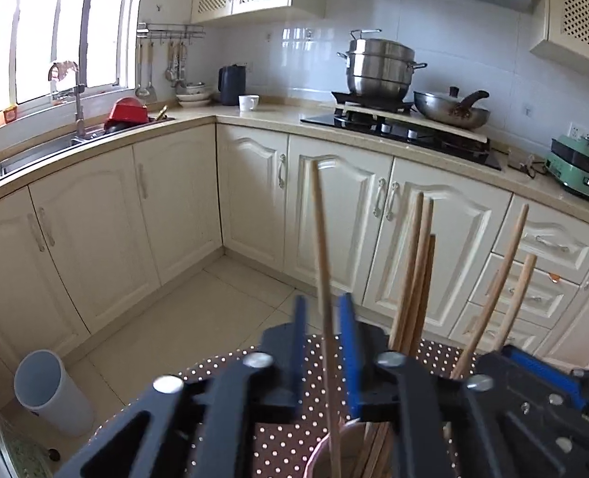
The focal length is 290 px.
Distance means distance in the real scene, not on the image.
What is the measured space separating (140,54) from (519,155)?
6.170ft

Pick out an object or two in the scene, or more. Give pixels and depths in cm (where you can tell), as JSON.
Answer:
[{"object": "polka-dot table", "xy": [271, 448], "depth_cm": 21.4}, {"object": "white bin", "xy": [52, 391]}, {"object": "sink", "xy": [59, 146]}, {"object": "stove", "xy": [403, 127], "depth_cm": 95.8}]

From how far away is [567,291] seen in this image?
0.685m

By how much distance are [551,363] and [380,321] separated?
2.827ft

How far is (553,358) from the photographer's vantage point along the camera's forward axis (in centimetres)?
80.0

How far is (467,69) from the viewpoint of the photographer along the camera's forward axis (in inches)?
40.00

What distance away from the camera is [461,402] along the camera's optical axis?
60 millimetres

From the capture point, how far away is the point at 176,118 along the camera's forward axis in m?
1.140

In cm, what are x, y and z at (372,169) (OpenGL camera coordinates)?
(26.2, 23.4, -94.3)

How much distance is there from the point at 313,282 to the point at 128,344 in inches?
35.52

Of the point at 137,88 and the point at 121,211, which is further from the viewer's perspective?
the point at 137,88

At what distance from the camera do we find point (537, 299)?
77.0 cm

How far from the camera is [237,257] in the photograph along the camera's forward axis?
1.585 m

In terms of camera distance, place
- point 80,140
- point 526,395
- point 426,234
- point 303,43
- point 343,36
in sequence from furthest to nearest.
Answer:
point 303,43
point 343,36
point 80,140
point 426,234
point 526,395

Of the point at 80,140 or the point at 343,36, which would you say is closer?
the point at 80,140

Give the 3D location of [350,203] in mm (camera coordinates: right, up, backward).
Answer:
(206, 129, -1054)

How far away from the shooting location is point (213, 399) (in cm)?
6.3

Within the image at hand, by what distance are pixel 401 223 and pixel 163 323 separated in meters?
1.072
